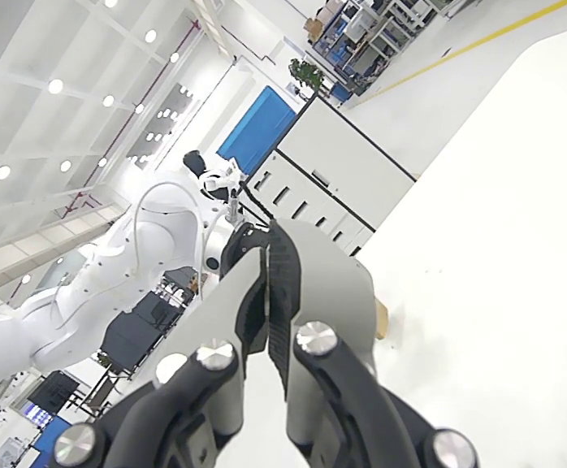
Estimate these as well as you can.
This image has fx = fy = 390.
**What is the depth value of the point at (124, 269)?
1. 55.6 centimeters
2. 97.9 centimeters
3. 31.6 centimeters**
1

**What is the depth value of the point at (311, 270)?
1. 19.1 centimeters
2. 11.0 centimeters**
2

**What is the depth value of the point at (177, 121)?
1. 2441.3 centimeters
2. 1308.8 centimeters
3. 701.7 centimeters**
3

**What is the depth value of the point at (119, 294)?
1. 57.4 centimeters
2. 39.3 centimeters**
1

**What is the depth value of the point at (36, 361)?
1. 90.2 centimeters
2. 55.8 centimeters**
2

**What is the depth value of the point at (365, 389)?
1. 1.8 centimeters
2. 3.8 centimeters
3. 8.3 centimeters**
3

